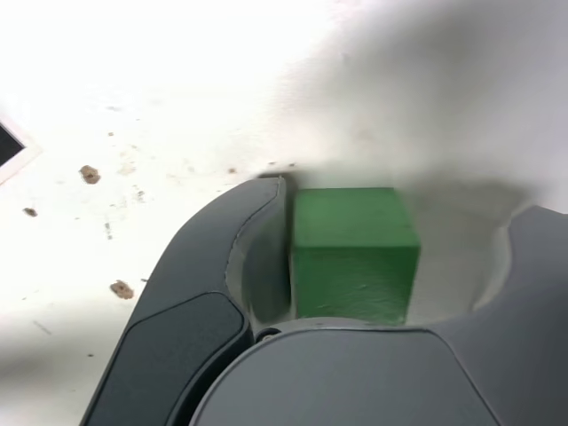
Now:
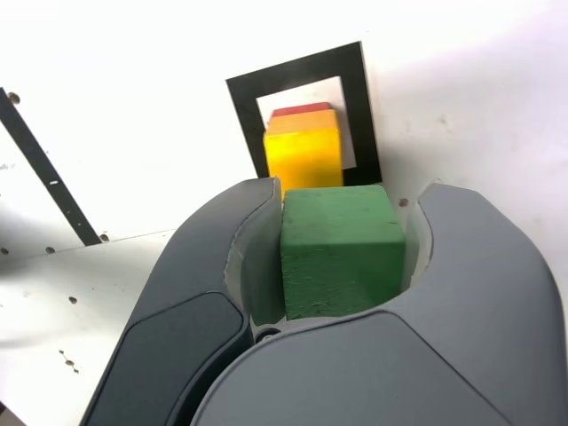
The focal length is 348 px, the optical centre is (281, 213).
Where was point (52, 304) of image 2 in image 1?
out of view
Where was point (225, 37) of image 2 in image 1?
out of view
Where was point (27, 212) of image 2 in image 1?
out of view
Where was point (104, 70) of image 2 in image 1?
out of view
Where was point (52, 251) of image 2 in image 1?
out of view
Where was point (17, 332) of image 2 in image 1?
out of view
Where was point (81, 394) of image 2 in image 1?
out of view
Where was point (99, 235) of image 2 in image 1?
out of view
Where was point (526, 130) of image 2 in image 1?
out of view
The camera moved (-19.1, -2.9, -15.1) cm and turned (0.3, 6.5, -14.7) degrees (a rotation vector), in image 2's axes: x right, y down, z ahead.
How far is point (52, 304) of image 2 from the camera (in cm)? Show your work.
Same point in image 1: out of view, so can't triangulate
Depth by eye ≈ 38.3 cm
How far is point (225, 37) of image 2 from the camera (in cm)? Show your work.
Same point in image 1: out of view, so can't triangulate
Depth by eye ≈ 23.5 cm
